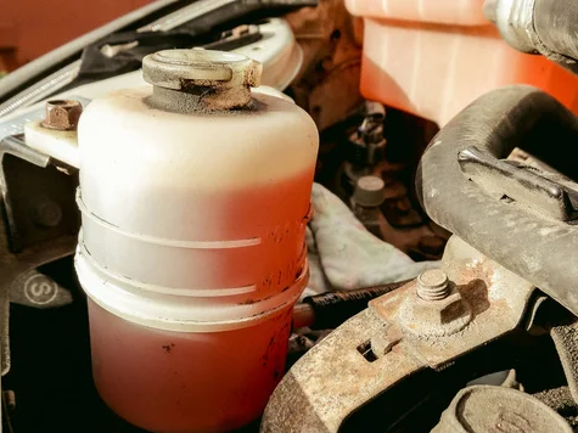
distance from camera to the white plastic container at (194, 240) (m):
0.302
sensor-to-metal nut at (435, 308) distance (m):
0.297
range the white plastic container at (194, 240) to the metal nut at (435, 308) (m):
0.078
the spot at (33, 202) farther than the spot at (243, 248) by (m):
0.095
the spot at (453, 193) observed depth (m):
0.304
